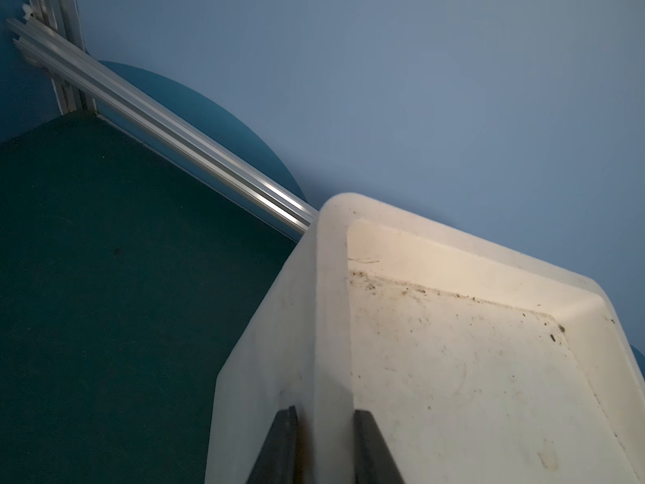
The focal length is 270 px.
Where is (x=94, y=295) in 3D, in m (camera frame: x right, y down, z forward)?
(-0.248, 0.054, 0.296)

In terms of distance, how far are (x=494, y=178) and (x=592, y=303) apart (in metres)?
0.171

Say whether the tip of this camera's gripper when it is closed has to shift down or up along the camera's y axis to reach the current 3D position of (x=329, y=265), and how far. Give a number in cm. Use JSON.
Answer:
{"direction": "up", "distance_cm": 4.7}

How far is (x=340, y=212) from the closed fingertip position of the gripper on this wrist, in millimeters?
76

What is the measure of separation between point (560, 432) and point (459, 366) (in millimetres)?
85

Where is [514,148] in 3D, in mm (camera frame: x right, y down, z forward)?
(214, -97, 303)

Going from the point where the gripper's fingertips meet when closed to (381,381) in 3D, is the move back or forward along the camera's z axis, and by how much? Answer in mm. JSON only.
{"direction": "forward", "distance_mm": 39}

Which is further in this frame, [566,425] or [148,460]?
[148,460]

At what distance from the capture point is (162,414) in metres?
0.265

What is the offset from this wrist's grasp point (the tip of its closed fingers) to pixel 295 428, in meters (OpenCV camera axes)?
(-0.010, -0.001, -0.010)

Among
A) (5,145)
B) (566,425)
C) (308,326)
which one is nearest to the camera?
(308,326)

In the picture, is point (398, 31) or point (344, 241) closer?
point (344, 241)

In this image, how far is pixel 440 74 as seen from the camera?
285mm

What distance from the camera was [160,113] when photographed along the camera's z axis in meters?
0.364

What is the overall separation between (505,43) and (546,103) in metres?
0.069

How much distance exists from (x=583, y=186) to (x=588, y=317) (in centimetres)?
17.2

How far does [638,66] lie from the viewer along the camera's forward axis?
234mm

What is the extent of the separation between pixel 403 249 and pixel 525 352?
0.421ft

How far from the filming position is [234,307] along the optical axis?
35.1 centimetres

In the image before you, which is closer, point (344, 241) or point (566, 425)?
point (344, 241)

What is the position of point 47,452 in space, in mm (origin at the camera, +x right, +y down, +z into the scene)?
(-232, 166, 221)

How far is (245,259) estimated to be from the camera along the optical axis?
0.395 m

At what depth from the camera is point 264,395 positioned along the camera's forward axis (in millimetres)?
120

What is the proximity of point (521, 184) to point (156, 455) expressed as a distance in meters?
0.475

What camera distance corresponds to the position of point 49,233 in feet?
1.015

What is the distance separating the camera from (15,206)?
0.309 m

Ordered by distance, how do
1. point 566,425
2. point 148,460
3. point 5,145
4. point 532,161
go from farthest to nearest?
point 5,145 > point 532,161 > point 148,460 > point 566,425
